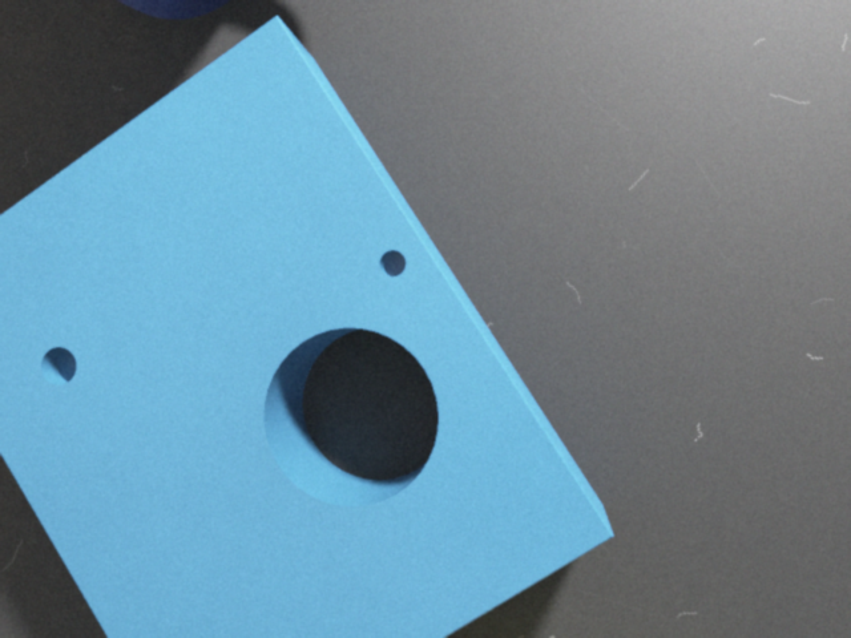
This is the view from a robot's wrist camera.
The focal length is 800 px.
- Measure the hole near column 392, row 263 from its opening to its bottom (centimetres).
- 0.6 centimeters
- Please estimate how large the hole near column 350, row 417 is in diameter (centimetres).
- 5.2 centimeters
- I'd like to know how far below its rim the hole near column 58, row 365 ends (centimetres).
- 0.8 centimeters
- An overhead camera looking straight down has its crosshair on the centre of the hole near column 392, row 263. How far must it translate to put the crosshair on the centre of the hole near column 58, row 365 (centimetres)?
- 10.8 centimeters
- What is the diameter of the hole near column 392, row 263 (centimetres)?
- 0.8 centimeters
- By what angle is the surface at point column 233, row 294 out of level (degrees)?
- 0°
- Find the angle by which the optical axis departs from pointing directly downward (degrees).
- 8°
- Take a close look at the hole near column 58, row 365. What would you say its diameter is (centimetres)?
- 1.2 centimeters
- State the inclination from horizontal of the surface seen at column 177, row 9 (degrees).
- 83°
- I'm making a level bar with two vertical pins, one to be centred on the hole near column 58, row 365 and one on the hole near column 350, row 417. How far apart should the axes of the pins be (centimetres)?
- 9.2 centimeters
